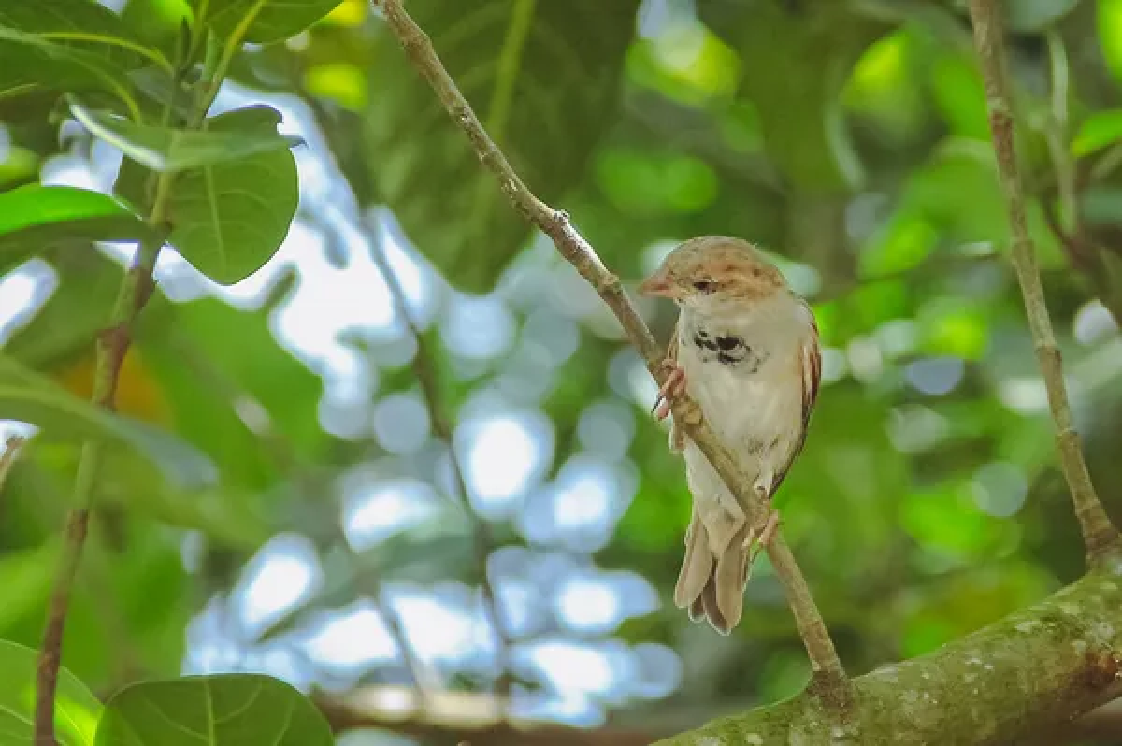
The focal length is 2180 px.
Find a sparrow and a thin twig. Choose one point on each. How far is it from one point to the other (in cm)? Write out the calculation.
Sparrow: pixel (737, 401), depth ≈ 87.2 cm
Thin twig: pixel (455, 464), depth ≈ 86.5 cm
Offset in the image plane ≈ 11.6 cm
Depth offset = 87.2 − 86.5 = 0.7 cm
Straight-line distance = √(offset in the image plane² + depth offset²) = √(11.6² + 0.7²) = 11.6 cm
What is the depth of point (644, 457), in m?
1.143
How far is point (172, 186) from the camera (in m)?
0.657
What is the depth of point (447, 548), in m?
1.029
